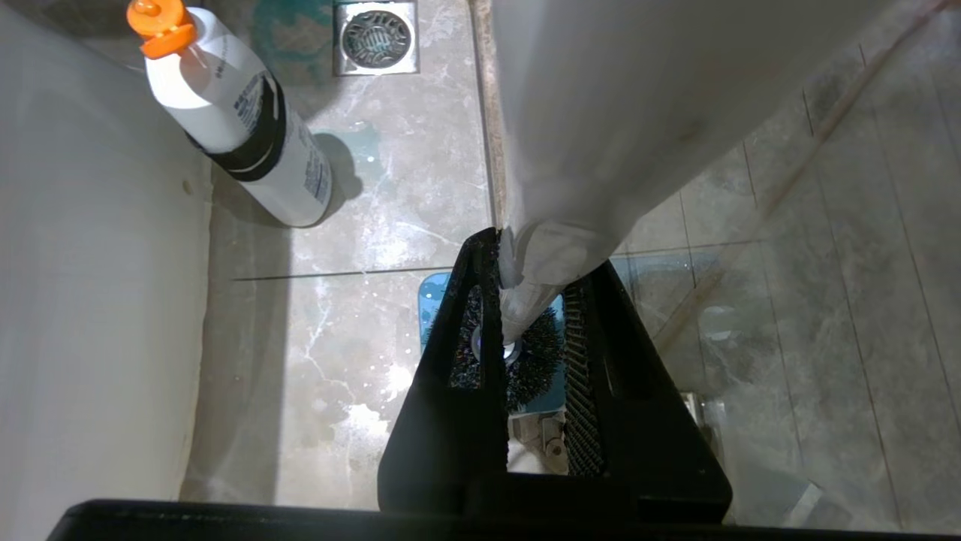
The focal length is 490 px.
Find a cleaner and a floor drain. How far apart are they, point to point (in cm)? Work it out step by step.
Cleaner: at (251, 142), depth ~ 36.3 cm
Floor drain: at (375, 35), depth ~ 57.6 cm
Offset across the image ~ 18.9 cm
Depth offset = 57.6 - 36.3 = 21.3 cm
Distance = sqrt(offset across the image**2 + depth offset**2) = sqrt(18.9**2 + 21.3**2) = 28.5 cm
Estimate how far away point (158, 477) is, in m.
0.426
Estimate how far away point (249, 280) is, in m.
0.505
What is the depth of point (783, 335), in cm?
49.0
